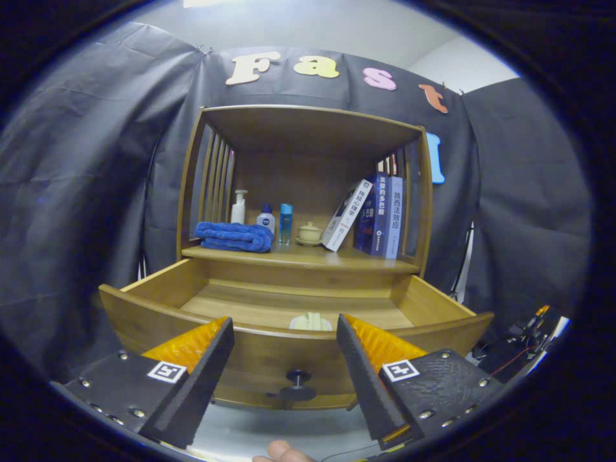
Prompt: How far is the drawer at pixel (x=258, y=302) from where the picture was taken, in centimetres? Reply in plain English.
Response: Looks like 44.3 cm.

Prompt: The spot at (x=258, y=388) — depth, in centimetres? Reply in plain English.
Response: It's 18.2 cm away.

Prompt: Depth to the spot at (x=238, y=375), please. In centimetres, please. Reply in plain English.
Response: The camera is 17.9 cm from the spot at (x=238, y=375).

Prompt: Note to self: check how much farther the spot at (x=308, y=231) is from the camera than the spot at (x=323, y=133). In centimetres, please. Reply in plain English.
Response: The gap is 11.4 cm.

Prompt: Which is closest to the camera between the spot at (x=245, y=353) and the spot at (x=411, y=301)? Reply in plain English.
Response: Closer: the spot at (x=245, y=353)

